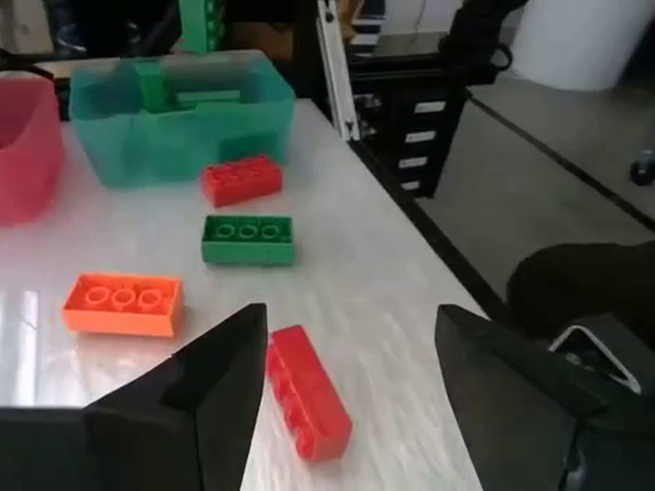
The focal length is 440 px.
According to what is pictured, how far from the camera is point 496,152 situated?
80.43 inches

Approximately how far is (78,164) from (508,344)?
418mm

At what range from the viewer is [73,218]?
0.34 m

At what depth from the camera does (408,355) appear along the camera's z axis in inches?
10.96

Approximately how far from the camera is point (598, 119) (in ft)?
7.93

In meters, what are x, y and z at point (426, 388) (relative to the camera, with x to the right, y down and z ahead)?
(0.058, 0.084, 0.263)

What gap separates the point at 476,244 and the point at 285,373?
1414 millimetres

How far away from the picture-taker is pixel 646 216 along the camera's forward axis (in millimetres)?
1775

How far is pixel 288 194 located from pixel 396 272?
123 mm

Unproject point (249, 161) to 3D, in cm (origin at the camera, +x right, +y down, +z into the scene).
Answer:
(-6.9, -7.3, 38.1)

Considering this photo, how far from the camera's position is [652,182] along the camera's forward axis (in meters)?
1.96

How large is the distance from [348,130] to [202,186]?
0.18 meters

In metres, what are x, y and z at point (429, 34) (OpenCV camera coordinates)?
(0.641, -1.340, 2.857)

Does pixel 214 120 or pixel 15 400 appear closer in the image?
pixel 15 400

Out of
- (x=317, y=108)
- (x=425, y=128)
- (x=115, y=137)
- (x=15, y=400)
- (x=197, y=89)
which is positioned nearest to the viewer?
(x=15, y=400)

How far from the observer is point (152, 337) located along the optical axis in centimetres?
26.5

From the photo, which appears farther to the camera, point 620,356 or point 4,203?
point 4,203

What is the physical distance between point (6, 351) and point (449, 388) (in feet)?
0.87

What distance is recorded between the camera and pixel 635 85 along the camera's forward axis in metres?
2.85

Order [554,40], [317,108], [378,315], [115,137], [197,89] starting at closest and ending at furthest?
[378,315] → [115,137] → [197,89] → [317,108] → [554,40]

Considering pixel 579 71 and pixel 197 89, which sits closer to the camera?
pixel 197 89

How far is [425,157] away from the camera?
65.9cm

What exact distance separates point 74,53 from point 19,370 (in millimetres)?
656
